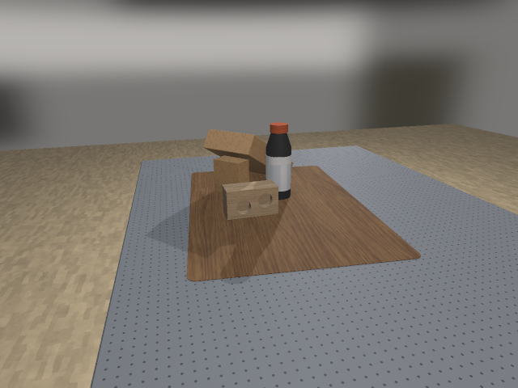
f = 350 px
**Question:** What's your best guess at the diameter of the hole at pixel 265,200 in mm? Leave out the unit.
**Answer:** 23

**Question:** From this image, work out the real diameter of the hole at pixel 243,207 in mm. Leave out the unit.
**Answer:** 23

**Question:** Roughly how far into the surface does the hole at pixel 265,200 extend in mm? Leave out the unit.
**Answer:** 12

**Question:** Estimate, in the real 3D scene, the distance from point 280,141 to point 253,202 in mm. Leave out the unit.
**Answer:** 115

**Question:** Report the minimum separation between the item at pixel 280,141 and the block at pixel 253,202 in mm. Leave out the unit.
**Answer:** 29

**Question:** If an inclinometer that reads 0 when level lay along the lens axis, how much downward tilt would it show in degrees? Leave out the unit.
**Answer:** 21

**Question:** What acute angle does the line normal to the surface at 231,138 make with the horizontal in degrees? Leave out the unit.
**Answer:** 30

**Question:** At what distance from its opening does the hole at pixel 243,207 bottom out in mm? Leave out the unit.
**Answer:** 11

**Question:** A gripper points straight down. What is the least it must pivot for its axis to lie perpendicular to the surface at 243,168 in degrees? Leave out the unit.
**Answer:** 90

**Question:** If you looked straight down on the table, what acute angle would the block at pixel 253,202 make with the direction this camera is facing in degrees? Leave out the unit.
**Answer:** 74

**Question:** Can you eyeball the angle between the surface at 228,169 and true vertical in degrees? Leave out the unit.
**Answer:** 0

